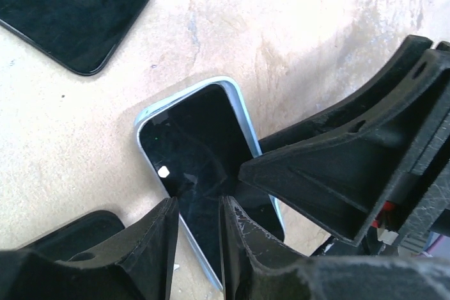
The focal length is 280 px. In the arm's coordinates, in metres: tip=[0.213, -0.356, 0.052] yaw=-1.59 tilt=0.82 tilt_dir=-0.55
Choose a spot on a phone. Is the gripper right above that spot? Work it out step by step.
Phone: pixel (195, 134)
Going straight down, the gripper lands at: (174, 186)
Gap right in the picture ≈ 0.013 m
Gap up in the picture ≈ 0.034 m
Picture right, in the arm's axes = (cos(yaw), sin(yaw)) = (cos(-1.59), sin(-1.59)) = (-0.019, -1.000)
Picture up, in the arm's axes = (-sin(yaw), cos(yaw)) = (1.000, -0.019)
Move = gap right × picture right + gap up × picture up = 0.013 × (-0.019, -1.000) + 0.034 × (1.000, -0.019) = (0.034, -0.014) m
Goal = tip + move = (0.213, -0.356) + (0.034, -0.014) = (0.247, -0.370) m
Distance to move = √(0.034² + (-0.014)²) = 0.037 m
Lined up (within 0.02 m)? 0.037 ≥ 0.02, so no
